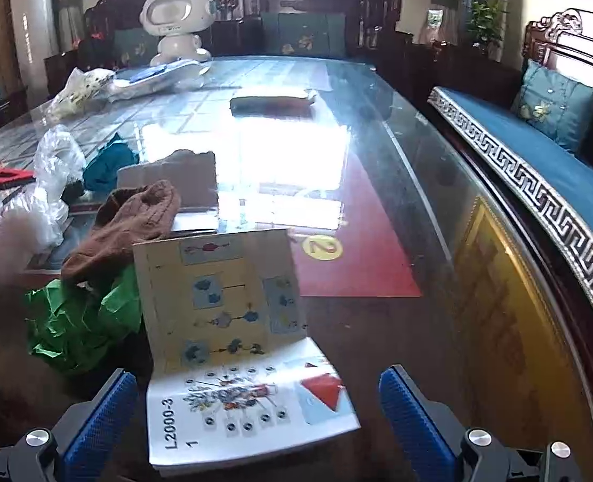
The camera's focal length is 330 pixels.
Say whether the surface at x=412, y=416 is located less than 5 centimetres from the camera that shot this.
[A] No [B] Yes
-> A
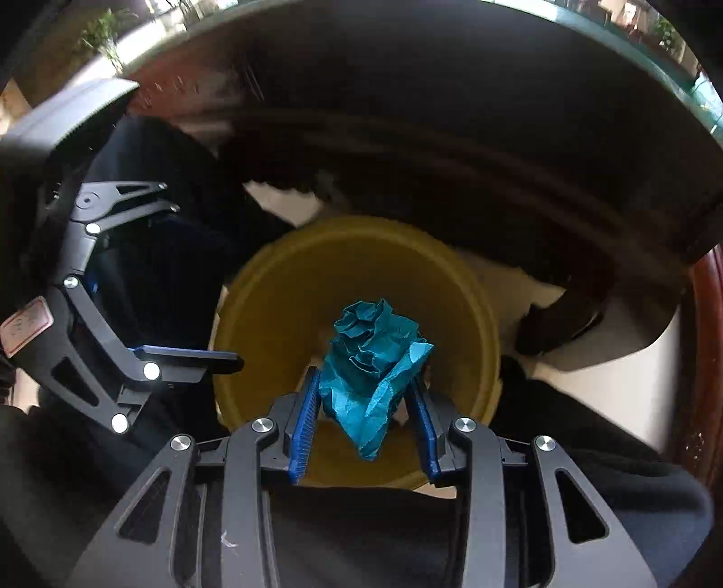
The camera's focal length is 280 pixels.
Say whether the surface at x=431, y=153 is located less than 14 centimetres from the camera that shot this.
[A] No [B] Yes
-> A
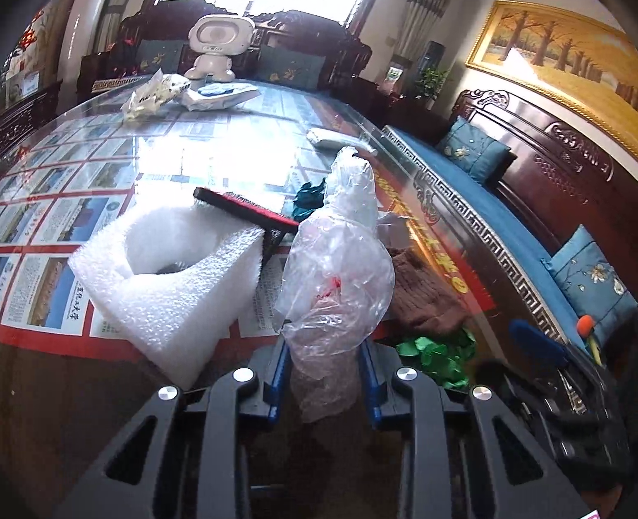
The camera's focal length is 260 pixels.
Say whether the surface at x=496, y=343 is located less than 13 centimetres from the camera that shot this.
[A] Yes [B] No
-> B
